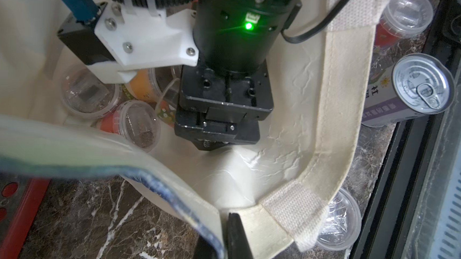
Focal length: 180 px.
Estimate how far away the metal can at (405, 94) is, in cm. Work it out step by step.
Real span ≈ 7.0 cm
Opposite edges: (398, 61), (411, 118)
Apparent span = sqrt((411 - 398)^2 + (118 - 61)^2) = 58 px
Depth = focal length * real span / apparent span = 180 * 7.0 / 58 = 21.7 cm
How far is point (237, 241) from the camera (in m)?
0.073
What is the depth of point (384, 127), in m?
0.293
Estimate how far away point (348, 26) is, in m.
0.122
